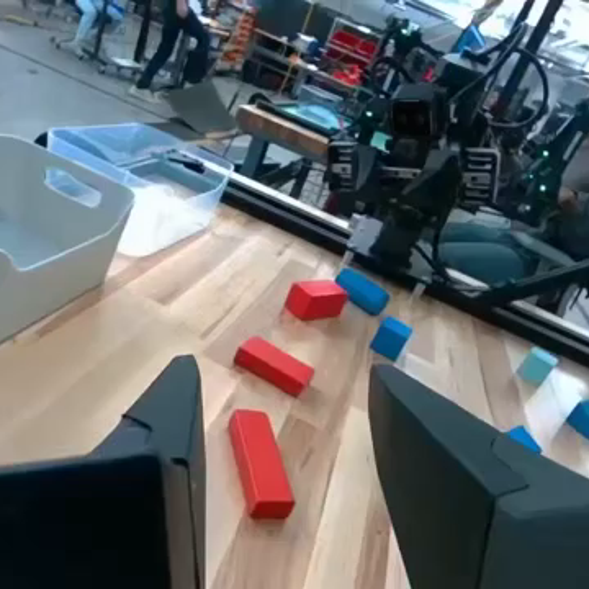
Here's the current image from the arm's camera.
Which of the light teal block at (539,365) or the red block at (259,458) sits with a smaller gap to the image's lower border?
the red block

If a robot told to pick up whichever of the light teal block at (539,365) or the red block at (259,458) is on the right grabbed the wrong one, which did it grab?
the red block

If image x increased to the left instead, would the x of the light teal block at (539,365) minus the x of the red block at (259,458) be positive or negative?
negative

For which would a laser rangefinder at the camera measure a longer light flight time: the light teal block at (539,365) or the red block at (259,458)?
the light teal block

If a photographer sorted just the red block at (259,458) and the light teal block at (539,365) into near and far layers, would the light teal block at (539,365) go in the background or the foreground?
the background

